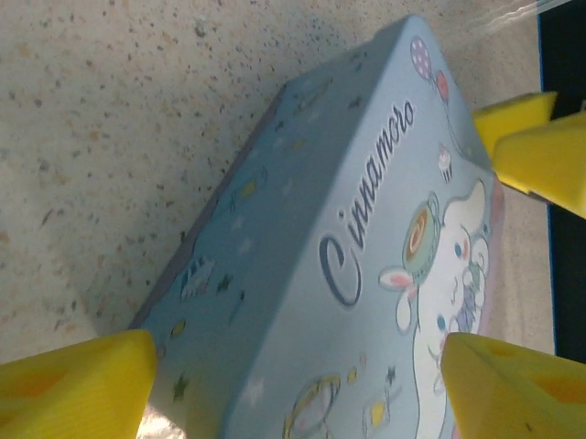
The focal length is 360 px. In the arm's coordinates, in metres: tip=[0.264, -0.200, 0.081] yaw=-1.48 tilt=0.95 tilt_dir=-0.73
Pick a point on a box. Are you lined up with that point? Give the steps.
Box: pixel (306, 305)
Spot straight below the gripper: (297, 349)
Offset right in the image ~ -0.002 m
Offset up in the image ~ 0.012 m
Image right, in the arm's axes = (cos(yaw), sin(yaw)) = (cos(-1.48), sin(-1.48)) = (0.091, -0.996)
Image up, in the arm's axes = (-sin(yaw), cos(yaw)) = (0.996, 0.091)
Move = offset right * image right + offset up * image up = -0.002 * (0.091, -0.996) + 0.012 * (0.996, 0.091) = (0.012, 0.003) m
Target = tip + move = (0.264, -0.200) + (0.012, 0.003) = (0.276, -0.197) m
Distance to move = sqrt(0.012**2 + 0.003**2) = 0.012 m
Lined up (within 0.02 m)? 0.012 < 0.02, so yes
